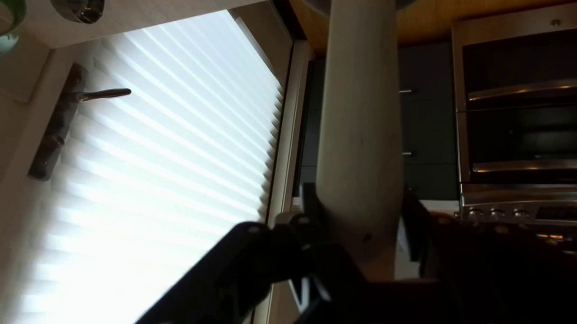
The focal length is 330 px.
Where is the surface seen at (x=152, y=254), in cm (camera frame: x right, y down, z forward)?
(-34.4, 22.8, 82.4)

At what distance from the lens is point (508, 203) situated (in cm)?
108.8

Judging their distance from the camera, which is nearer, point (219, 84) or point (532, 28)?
point (219, 84)

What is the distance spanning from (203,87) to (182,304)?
0.99m

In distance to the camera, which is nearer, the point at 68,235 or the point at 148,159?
the point at 68,235

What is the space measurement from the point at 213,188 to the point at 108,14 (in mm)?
669

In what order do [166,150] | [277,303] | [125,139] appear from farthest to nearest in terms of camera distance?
[277,303], [166,150], [125,139]

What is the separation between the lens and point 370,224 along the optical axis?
0.13 meters

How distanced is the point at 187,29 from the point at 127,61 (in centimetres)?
25.4

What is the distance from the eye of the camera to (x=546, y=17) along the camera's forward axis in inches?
49.97

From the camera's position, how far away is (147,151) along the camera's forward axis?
31.86 inches

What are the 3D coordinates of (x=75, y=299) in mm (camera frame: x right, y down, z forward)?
(-422, 269, 650)

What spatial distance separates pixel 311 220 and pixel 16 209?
2.113ft

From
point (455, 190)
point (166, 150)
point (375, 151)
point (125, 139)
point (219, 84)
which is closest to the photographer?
point (375, 151)

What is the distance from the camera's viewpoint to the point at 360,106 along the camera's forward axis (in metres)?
0.14

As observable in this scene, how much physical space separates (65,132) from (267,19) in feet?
3.34

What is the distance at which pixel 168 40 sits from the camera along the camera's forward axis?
87.7cm

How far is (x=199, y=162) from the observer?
99.3 centimetres

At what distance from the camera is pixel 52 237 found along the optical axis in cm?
61.2

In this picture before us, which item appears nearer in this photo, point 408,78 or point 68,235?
point 68,235

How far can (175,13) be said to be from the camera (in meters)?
0.43

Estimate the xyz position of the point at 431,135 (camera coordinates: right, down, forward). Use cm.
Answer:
(55.0, -10.8, 129.9)

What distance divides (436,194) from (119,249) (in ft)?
3.41
